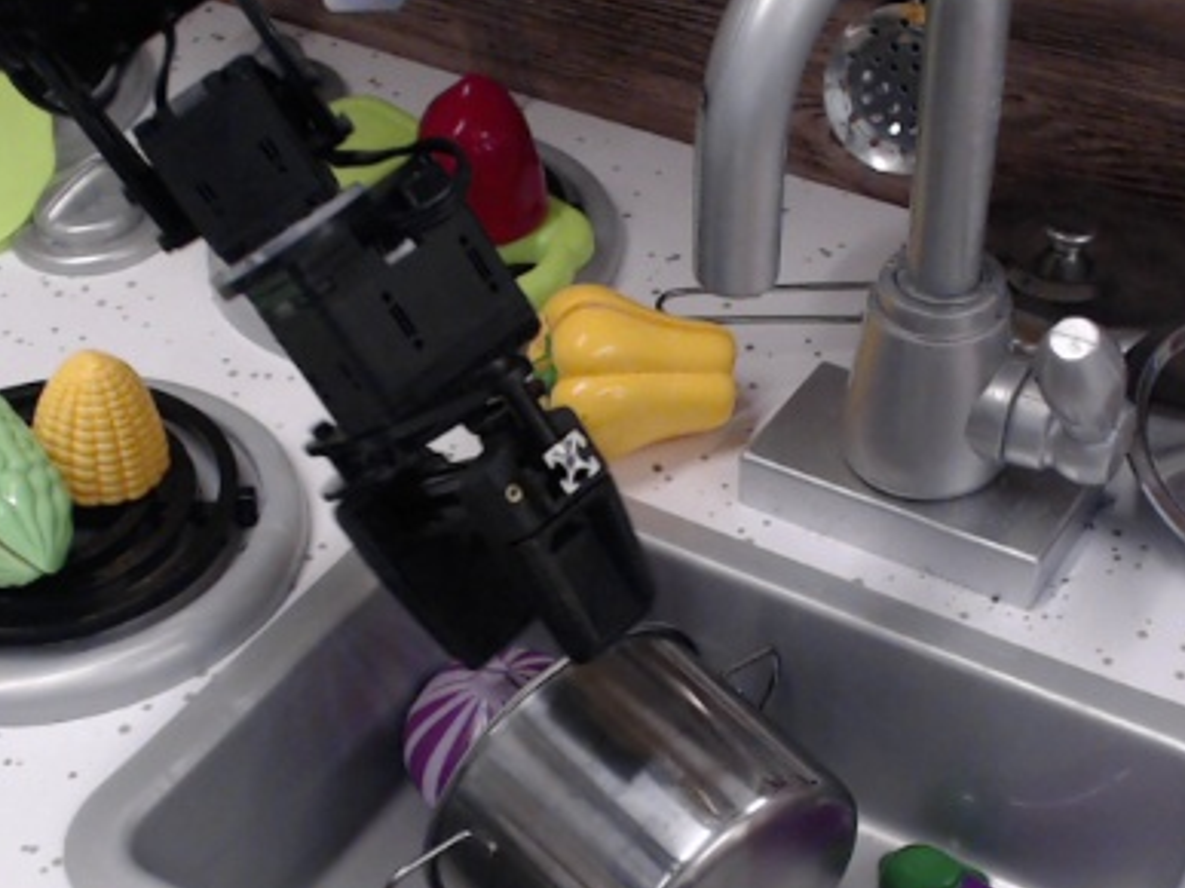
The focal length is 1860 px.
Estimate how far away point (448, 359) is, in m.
0.413
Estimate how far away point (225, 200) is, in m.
0.390
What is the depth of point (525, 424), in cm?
38.8
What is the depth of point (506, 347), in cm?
41.2
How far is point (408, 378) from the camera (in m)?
0.407
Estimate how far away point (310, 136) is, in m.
0.401
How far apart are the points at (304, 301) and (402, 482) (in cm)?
5.8
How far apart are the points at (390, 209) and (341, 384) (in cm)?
3.9
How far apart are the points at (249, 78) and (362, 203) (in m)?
0.034
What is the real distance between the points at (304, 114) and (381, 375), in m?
0.058
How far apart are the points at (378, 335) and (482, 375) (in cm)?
2.4
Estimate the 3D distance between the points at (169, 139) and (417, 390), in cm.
7.2
